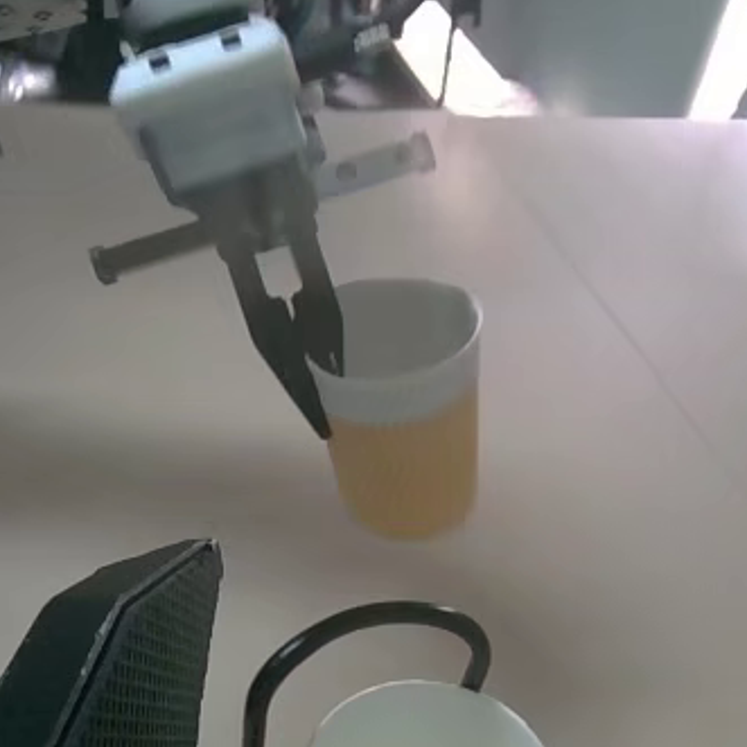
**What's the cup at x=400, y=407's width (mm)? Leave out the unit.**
54

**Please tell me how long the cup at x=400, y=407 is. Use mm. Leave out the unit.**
96

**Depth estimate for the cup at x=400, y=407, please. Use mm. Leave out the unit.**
298

